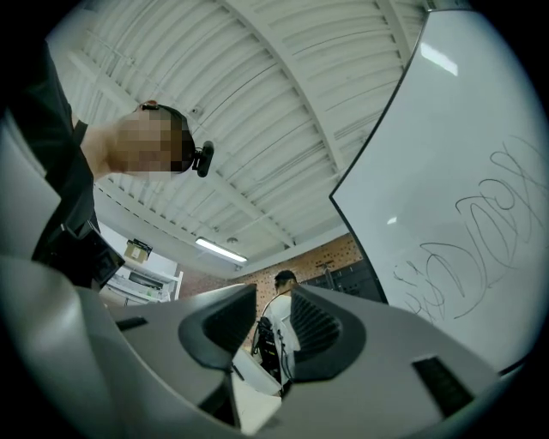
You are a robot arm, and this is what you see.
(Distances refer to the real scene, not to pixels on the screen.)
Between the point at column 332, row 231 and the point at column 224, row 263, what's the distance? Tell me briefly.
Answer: Straight line: 3.08m.
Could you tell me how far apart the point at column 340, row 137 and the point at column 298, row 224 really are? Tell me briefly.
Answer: About 1.83m, straight-line.
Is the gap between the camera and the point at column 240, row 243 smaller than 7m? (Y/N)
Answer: Y
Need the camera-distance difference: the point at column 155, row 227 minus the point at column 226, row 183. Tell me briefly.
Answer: Depth difference is 0.43m.
